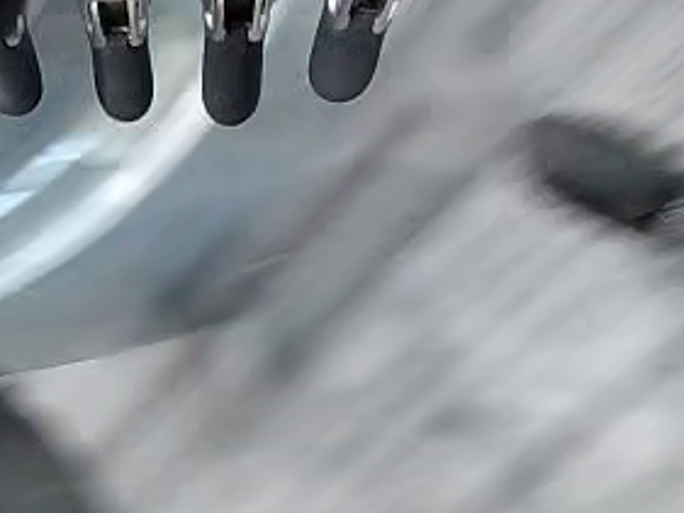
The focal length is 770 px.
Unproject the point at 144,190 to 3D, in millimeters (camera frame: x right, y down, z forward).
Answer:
(-113, -39, 432)

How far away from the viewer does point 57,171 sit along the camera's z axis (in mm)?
388

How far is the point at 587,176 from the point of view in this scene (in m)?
0.57

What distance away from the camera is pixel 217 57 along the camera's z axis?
162mm

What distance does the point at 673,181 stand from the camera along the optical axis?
560 millimetres

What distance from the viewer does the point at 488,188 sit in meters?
0.60

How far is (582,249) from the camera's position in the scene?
577mm

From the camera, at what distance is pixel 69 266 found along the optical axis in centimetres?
43.0

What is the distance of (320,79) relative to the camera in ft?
0.59

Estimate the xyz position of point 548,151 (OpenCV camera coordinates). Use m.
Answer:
(0.136, -0.072, 0.582)

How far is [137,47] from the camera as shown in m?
0.16
